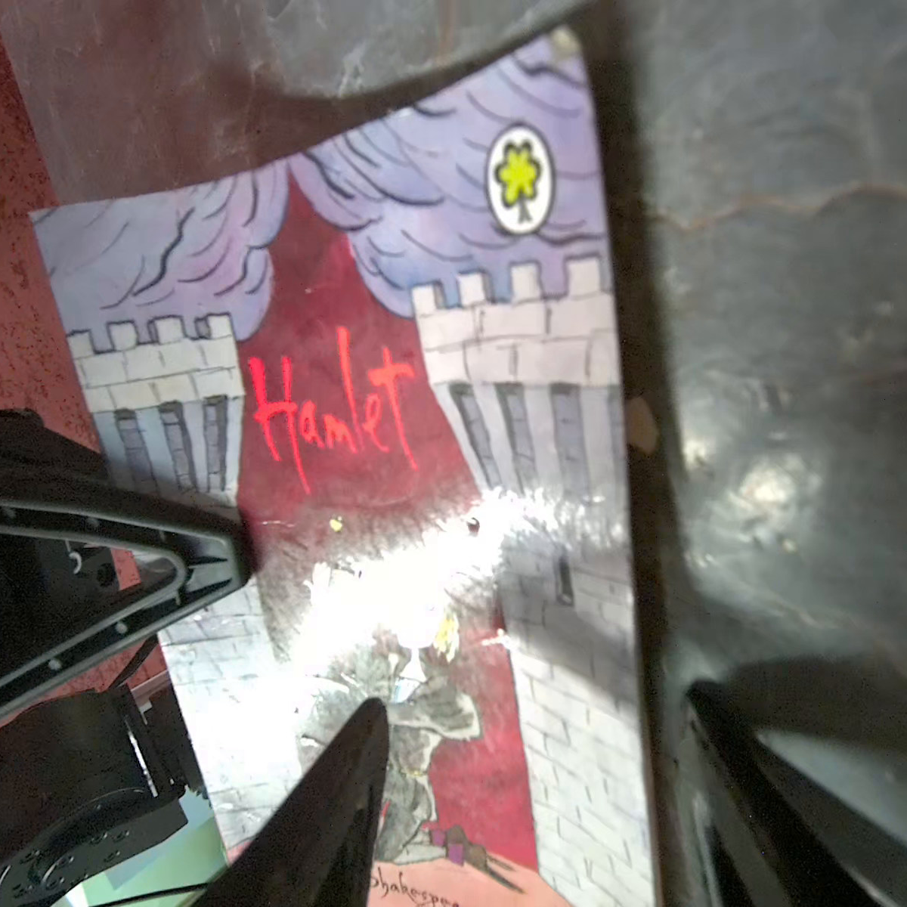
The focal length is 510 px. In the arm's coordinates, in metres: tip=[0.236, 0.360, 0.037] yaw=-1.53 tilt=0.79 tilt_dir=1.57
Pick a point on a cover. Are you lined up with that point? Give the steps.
Cover: at (359, 394)
Going straight down, the gripper lands at: (557, 695)
Error right in the picture ≈ -0.048 m
Error up in the picture ≈ 0.049 m
Picture right, in the arm's axes = (cos(yaw), sin(yaw)) = (cos(-1.53), sin(-1.53)) = (0.041, -0.999)
Picture up, in the arm's axes = (-sin(yaw), cos(yaw)) = (0.999, 0.041)
Move = error right × picture right + error up × picture up = -0.048 × (0.041, -0.999) + 0.049 × (0.999, 0.041) = (0.047, 0.050) m
New position = tip + move = (0.236, 0.360) + (0.047, 0.050) = (0.283, 0.410) m
Distance to move = √(0.047² + 0.050²) = 0.069 m
Lined up (within 0.02 m)? 0.069 ≥ 0.02, so no
